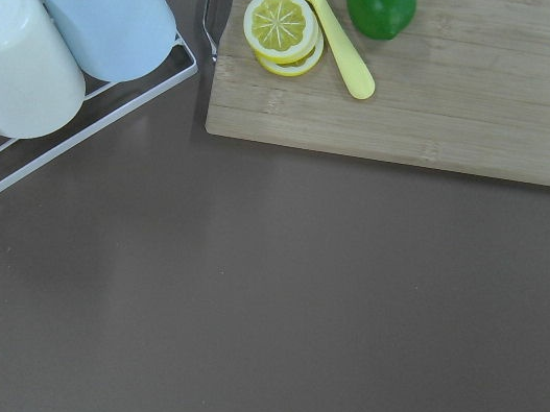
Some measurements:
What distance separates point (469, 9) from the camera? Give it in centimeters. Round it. Around 43 centimeters.
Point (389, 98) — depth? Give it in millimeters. Around 413 millimeters.
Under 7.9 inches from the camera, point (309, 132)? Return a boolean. False
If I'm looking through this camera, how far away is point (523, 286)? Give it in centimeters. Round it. Around 41 centimeters.
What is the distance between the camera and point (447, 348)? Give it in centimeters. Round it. Around 40 centimeters.
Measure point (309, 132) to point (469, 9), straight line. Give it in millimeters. Around 179 millimeters.
